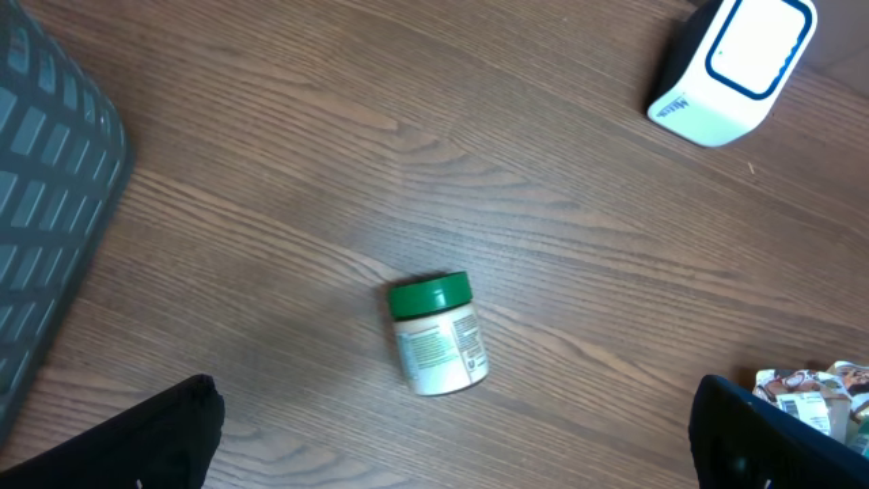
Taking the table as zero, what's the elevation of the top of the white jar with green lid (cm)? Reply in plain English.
The top of the white jar with green lid is 6.8 cm above the table.
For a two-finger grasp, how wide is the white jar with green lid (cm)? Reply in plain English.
Width-wise, the white jar with green lid comes in at 6.1 cm.
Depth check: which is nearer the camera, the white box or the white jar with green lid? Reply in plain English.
In the depth comparison of the white box and the white jar with green lid, the closer one is the white jar with green lid.
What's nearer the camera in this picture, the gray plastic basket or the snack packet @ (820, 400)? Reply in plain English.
Depth-wise, of the gray plastic basket and the snack packet @ (820, 400), the nearer is the gray plastic basket.
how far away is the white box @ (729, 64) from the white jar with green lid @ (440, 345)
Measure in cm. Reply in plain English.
Straight-line distance, the white jar with green lid @ (440, 345) to the white box @ (729, 64): 35.1 cm.
